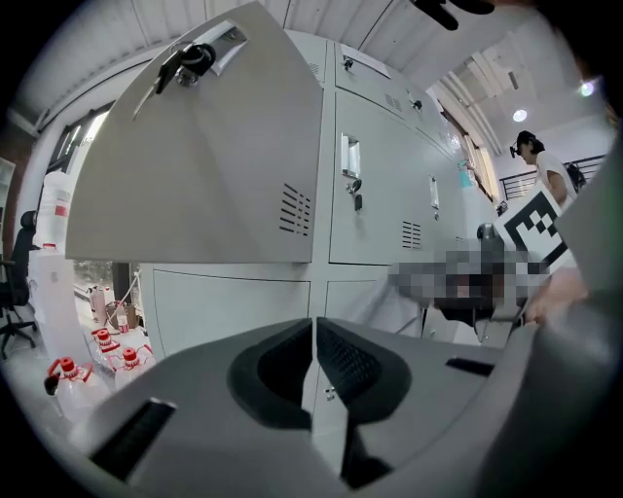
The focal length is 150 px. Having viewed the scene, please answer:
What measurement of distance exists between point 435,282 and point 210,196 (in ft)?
0.72

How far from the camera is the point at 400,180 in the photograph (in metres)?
0.30

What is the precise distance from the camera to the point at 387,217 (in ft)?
0.93

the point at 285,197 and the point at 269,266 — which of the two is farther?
the point at 269,266

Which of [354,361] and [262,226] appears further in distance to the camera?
[262,226]

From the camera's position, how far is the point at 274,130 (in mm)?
143

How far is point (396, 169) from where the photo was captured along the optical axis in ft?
0.98

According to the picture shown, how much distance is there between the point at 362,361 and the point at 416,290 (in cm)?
13.4

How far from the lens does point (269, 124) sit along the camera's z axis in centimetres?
13.4

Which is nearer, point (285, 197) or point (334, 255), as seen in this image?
point (285, 197)

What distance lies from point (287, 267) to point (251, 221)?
0.11m

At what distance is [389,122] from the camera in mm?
306

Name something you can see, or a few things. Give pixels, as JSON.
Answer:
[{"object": "handle", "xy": [228, 49]}]

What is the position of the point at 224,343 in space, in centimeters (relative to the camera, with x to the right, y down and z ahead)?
(-4.9, 5.3, 6.5)

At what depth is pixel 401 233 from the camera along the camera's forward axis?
0.29 meters

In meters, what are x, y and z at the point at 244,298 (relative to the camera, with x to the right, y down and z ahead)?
(-0.103, 0.075, 0.203)

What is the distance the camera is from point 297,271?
0.23 meters

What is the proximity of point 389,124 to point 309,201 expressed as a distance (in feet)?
1.18
